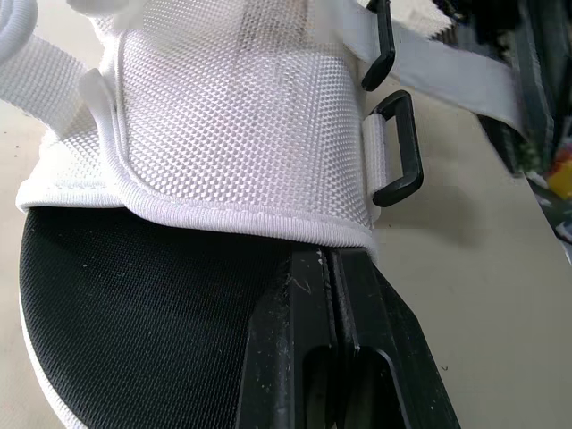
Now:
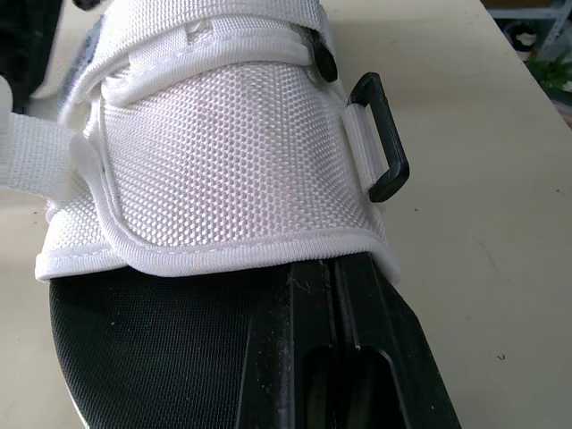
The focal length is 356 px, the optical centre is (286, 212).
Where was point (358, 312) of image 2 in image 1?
on the gripper
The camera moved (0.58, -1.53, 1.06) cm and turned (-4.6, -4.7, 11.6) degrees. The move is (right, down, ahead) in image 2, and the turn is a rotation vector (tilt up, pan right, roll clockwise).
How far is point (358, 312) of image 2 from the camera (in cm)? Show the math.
Same point in image 1: it moves with the camera, so can't triangulate
Estimated depth ~ 6.1 cm
